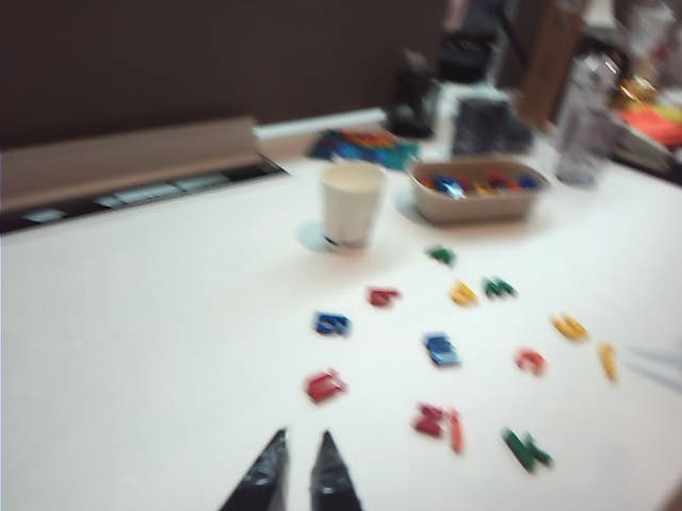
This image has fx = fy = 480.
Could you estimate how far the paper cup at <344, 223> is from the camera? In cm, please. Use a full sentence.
From the lens, the paper cup at <344, 223> is about 51.0 cm away.
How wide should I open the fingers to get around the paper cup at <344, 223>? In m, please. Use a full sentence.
The paper cup at <344, 223> is approximately 0.055 m in width.
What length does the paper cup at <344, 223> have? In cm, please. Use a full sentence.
The object referred to as the paper cup at <344, 223> is roughly 9.6 cm long.
